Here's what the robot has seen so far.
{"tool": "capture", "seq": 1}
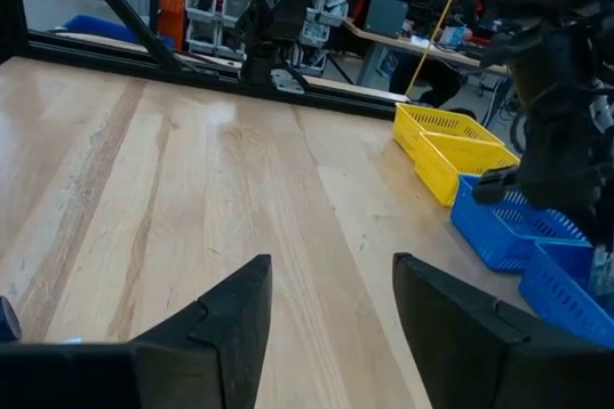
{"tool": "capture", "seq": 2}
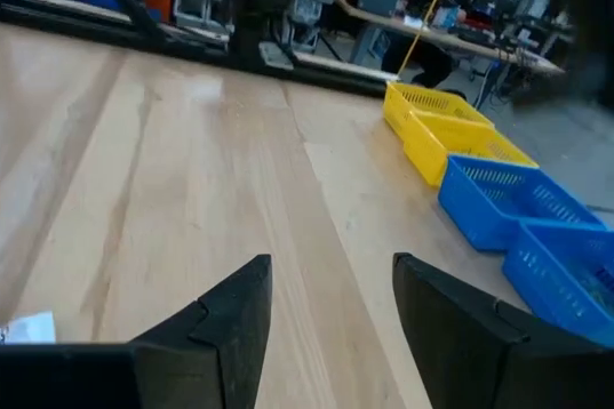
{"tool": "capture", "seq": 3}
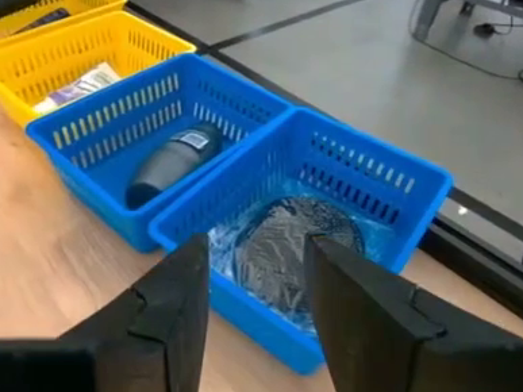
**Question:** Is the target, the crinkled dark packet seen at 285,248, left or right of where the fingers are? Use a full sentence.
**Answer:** Compared with the jaws, the crinkled dark packet seen at 285,248 is off to the right.

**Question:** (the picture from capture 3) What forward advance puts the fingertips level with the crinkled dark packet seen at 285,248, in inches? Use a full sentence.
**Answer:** The along-axis distance from the fingertips to the crinkled dark packet seen at 285,248 works out to 6.1 inches.

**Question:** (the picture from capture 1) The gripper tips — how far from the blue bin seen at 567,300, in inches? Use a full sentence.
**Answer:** The separation between the fingertips and the blue bin seen at 567,300 measures 12.4 inches.

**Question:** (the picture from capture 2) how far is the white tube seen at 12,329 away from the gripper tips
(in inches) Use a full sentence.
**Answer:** From the end effector fingertips to the white tube seen at 12,329 it is 7.5 inches.

